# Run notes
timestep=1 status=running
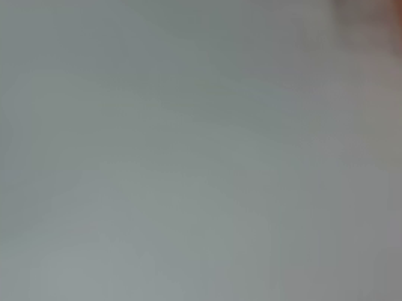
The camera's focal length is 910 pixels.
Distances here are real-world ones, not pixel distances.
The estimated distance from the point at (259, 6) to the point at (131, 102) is 90 mm.
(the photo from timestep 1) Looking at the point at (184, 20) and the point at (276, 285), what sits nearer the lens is the point at (276, 285).
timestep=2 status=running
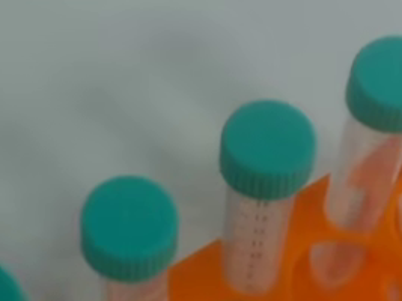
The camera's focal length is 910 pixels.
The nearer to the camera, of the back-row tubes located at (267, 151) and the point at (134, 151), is the back-row tubes located at (267, 151).
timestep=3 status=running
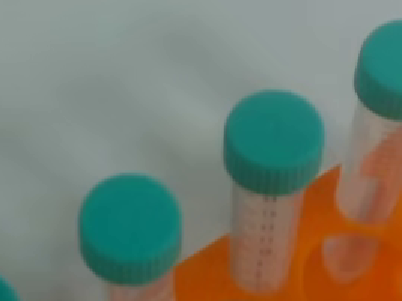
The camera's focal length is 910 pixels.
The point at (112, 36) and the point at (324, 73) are 89 mm apart.
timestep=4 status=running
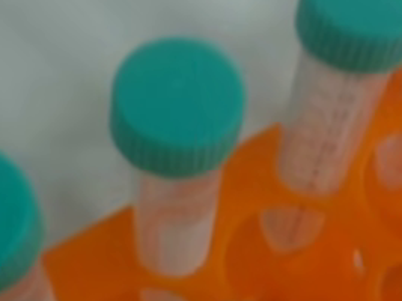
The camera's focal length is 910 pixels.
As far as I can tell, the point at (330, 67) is 164 mm from the camera.
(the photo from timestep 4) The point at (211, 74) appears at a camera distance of 147 mm.
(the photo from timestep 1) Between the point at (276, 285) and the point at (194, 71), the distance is 114 mm.
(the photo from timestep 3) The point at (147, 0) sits 397 mm from the camera.
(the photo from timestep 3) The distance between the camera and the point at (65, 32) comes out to 386 mm.
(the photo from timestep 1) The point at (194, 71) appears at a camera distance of 442 mm.
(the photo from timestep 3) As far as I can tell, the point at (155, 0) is 397 mm from the camera.
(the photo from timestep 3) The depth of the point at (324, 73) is 381 mm.
